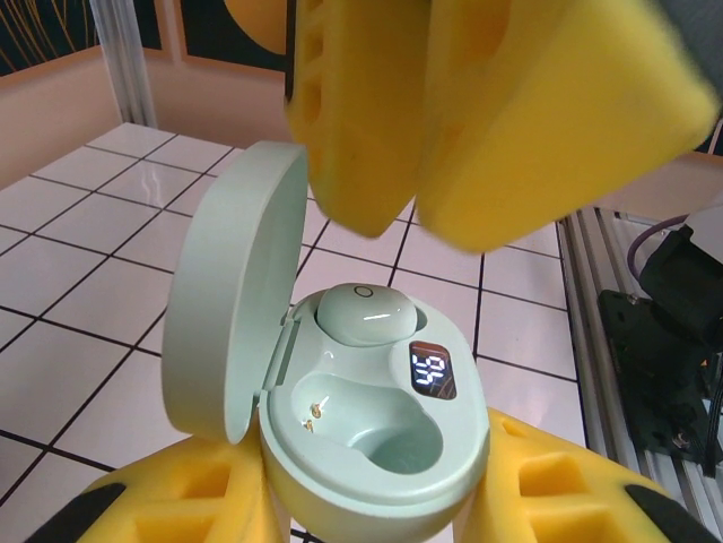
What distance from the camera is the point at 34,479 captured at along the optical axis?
0.31 metres

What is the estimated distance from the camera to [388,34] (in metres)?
0.09

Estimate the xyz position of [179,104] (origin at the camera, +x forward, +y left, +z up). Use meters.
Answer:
(0.750, 0.305, 0.286)

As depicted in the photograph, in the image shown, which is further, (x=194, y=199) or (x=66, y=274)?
(x=194, y=199)

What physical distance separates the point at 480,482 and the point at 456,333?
1.41 inches

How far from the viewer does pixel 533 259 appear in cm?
56.5

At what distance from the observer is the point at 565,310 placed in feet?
1.63

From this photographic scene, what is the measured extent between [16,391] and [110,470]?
112 mm

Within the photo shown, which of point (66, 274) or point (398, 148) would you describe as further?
point (66, 274)

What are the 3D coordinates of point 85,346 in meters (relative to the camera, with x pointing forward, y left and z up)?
(0.393, 0.243, -0.064)

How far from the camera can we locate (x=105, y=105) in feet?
2.34

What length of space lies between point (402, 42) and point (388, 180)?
28mm

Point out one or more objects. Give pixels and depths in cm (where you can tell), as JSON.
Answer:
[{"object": "lit display", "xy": [429, 370], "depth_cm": 8.4}, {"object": "mint green charging case", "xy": [374, 451]}]

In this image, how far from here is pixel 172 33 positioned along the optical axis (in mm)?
679

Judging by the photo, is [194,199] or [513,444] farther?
[194,199]

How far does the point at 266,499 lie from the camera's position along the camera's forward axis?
0.07 m

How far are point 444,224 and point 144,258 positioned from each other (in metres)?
0.49

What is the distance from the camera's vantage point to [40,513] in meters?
0.29
